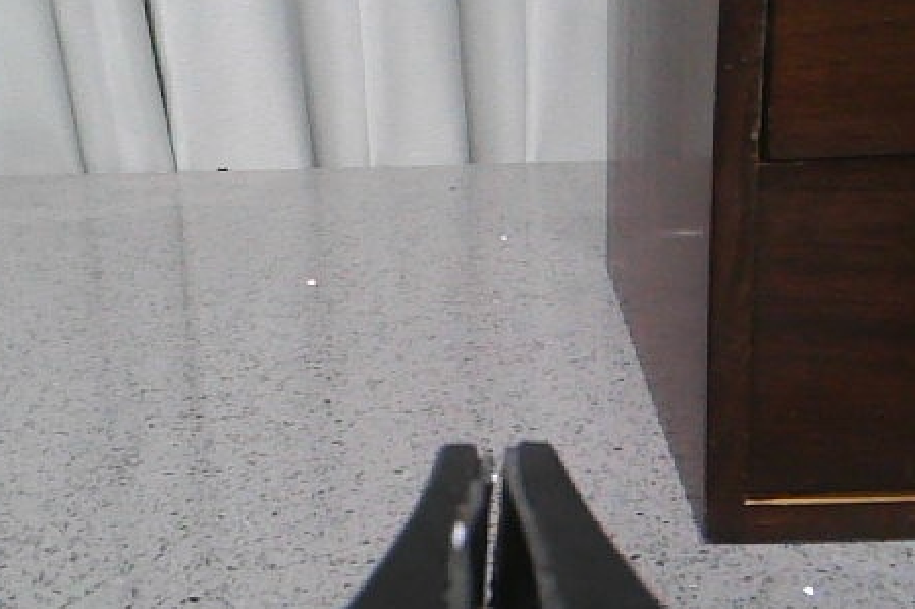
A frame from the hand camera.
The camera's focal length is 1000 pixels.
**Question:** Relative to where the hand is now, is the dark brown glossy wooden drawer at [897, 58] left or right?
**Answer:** Right

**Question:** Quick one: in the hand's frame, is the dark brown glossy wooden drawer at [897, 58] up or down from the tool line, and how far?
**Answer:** Up 2.2 cm

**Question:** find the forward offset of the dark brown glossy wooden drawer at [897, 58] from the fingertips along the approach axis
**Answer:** Approximately 16.1 cm

